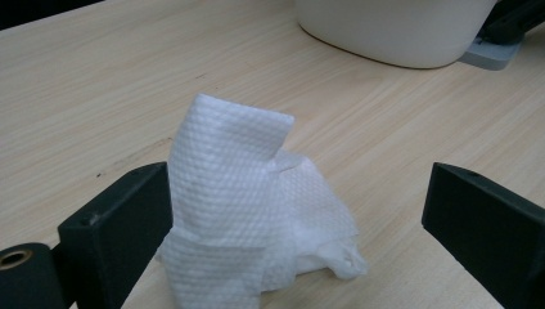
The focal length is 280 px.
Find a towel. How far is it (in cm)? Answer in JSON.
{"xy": [237, 193], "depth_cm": 12.5}
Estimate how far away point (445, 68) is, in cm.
24.7
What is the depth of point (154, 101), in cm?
23.9
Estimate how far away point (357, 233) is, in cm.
15.4
